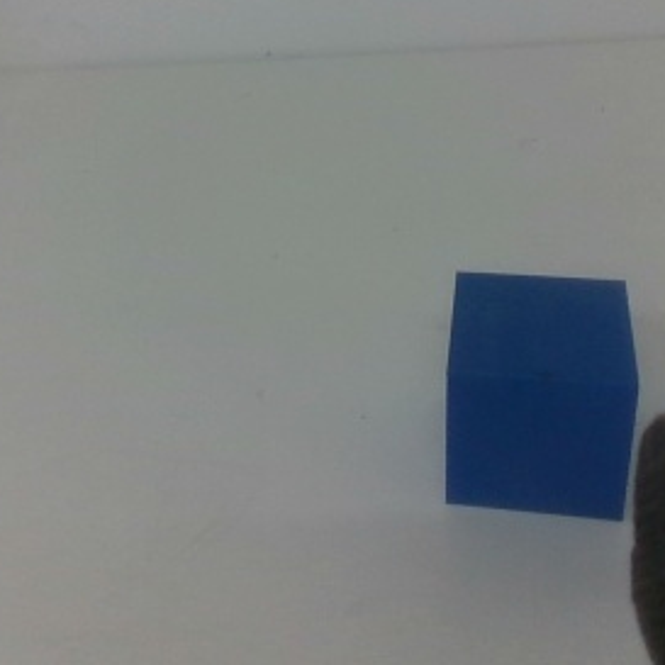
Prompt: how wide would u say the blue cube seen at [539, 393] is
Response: Looks like 5.0 centimetres.

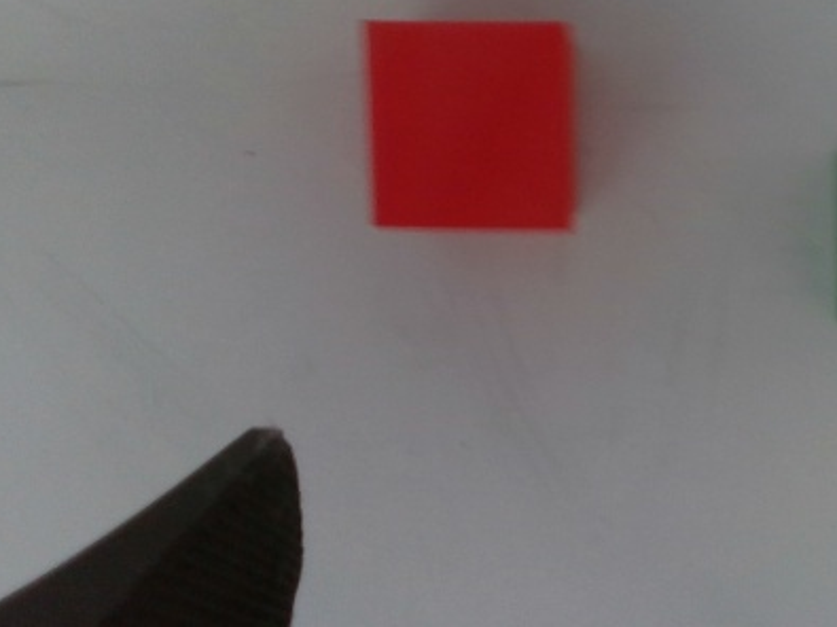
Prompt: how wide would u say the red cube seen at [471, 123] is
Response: Looks like 4.9 centimetres.

